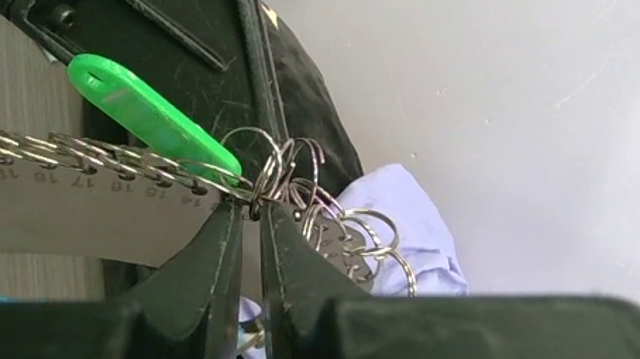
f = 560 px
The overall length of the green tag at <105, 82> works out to 45 mm.
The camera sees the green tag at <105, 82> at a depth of 140 mm.
